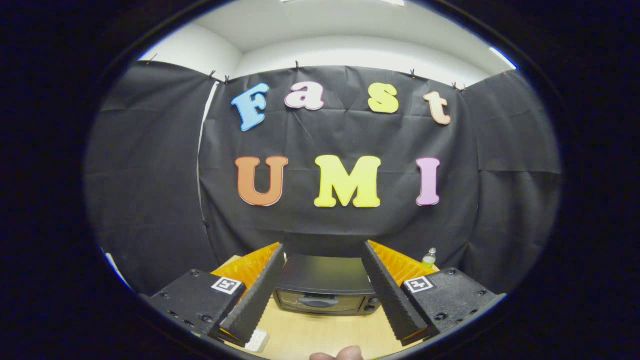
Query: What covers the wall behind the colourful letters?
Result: Black cloth
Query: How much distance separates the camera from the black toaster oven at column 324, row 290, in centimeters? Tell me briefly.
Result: Approximately 34.3 cm.
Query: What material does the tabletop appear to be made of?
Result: Pale wood
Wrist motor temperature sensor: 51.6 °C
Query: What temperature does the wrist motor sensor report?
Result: 51.6 °C
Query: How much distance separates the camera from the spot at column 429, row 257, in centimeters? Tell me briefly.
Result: 48.5 cm or so.
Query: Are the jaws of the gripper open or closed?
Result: The jaws of the gripper are open.
